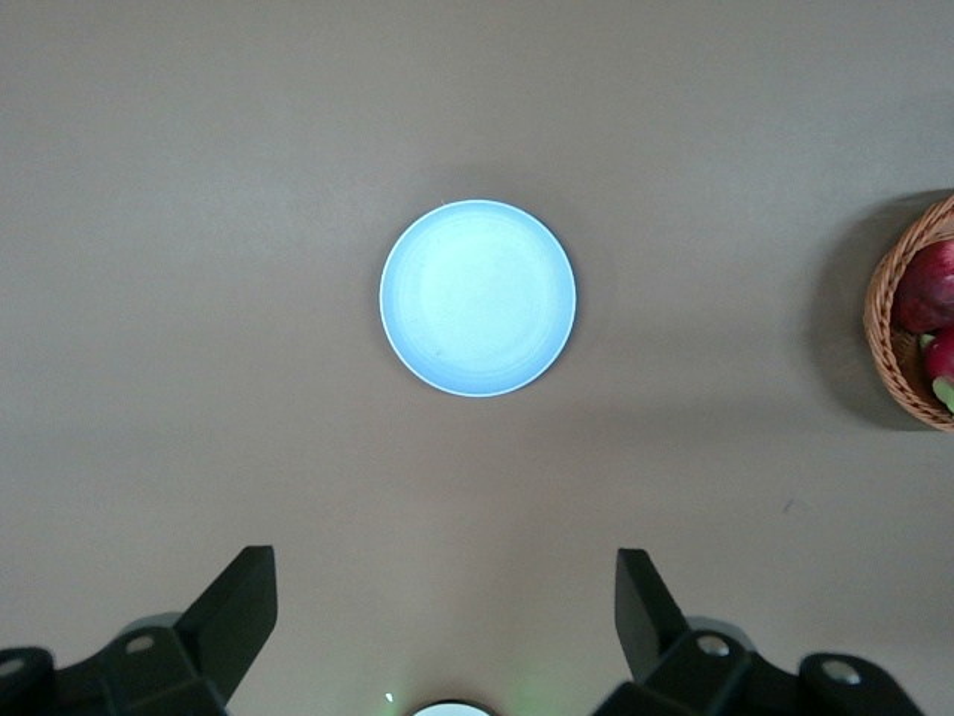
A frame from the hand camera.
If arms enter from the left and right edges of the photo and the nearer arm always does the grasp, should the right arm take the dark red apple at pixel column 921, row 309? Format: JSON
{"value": "yes"}

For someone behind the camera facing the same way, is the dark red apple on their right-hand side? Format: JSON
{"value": "yes"}

